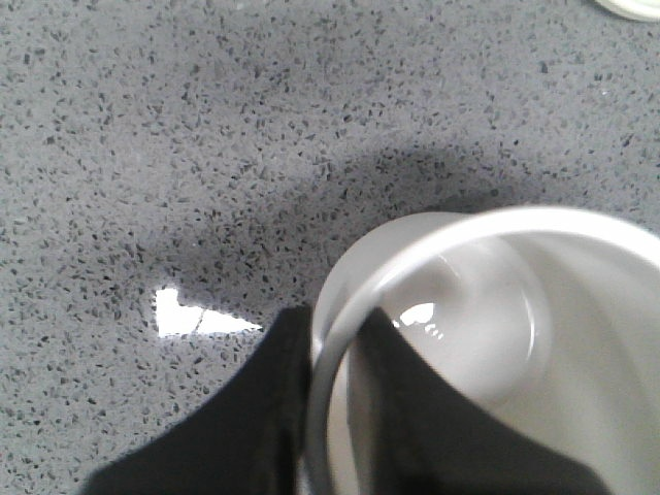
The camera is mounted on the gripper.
**Question:** What's the range from the camera to the spot at pixel (570, 297) in mm?
**Answer:** I'd estimate 163 millimeters.

**Question:** How far away from the viewer does the spot at pixel (407, 387) sit in mm?
**Answer:** The spot at pixel (407, 387) sits about 81 millimeters away.

**Question:** Quick one: how much further out is the spot at pixel (465, 122) than the spot at pixel (613, 376) in mm?
**Answer:** I'd say 34 millimeters.

**Question:** Is the gap between the camera and the spot at pixel (521, 212) smaller than 200 millimeters?
**Answer:** yes

**Question:** Distance of the spot at pixel (614, 64) from the lens in mm?
**Answer:** 185 millimeters.

**Question:** Tell me if the spot at pixel (167, 113) is nearer to the camera than 240 millimeters.
**Answer:** yes

**Question:** How distant is the spot at pixel (465, 122) from the spot at pixel (570, 297) in mm?
**Answer:** Roughly 70 millimeters in a straight line.

**Question:** In the actual world, the spot at pixel (521, 212) is how far from the spot at pixel (614, 64) in mm?
**Answer:** Straight line: 115 millimeters.

